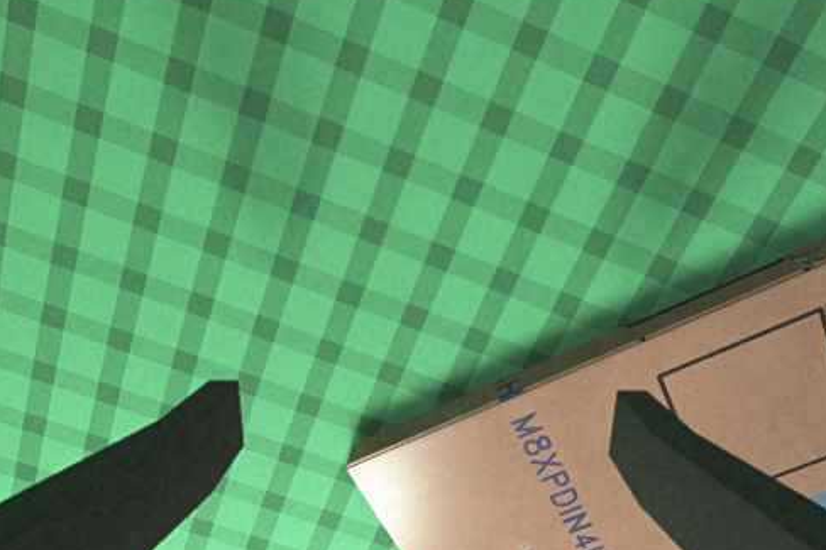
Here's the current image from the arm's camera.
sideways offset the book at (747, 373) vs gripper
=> 10.7 cm right
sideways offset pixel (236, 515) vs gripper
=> 7.9 cm left
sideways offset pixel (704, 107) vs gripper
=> 8.6 cm right
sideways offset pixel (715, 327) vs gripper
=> 9.3 cm right
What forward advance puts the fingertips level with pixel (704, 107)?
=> approx. 3.5 cm
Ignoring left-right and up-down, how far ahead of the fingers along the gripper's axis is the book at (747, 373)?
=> approx. 2.6 cm
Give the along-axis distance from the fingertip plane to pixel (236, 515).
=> approx. 4.0 cm
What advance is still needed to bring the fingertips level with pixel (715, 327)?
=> approx. 2.5 cm
